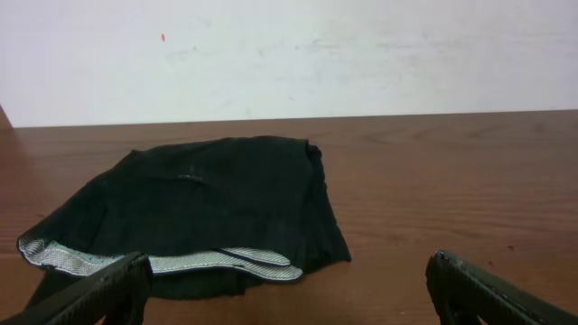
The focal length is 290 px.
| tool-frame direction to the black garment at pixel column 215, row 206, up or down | down |
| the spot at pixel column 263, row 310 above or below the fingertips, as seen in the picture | below |
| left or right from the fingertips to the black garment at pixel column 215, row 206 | left |
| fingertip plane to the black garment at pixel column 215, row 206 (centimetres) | 17.1 |
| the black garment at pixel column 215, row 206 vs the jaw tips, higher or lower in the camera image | higher |
